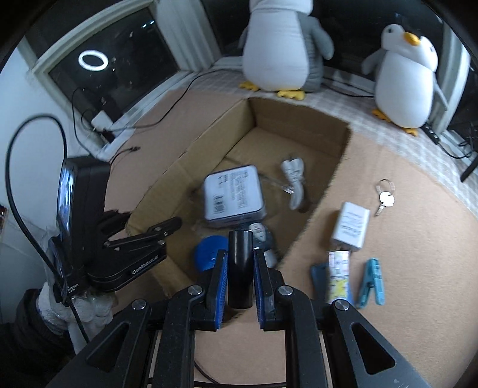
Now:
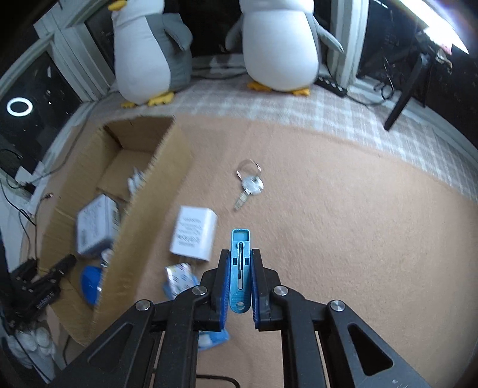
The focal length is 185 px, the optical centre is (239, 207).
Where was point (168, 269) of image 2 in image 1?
[331, 253]
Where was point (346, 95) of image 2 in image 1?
[438, 143]
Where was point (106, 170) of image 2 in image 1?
[237, 142]
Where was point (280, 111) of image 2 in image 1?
[399, 144]
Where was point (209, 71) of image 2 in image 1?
[332, 82]
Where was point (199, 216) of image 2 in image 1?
[360, 213]
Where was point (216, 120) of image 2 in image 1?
[353, 134]
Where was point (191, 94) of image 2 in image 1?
[322, 100]
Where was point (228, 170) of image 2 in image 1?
[369, 182]
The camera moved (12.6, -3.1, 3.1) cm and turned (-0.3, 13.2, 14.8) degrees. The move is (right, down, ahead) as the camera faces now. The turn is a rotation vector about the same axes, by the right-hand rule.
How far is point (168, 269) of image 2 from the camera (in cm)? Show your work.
In image 1: (331, 253)
Lens distortion: too large to triangulate
Depth: about 15.2 cm
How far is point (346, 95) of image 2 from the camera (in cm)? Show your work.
In image 1: (438, 143)
Lens distortion: too large to triangulate
Depth: about 24.3 cm
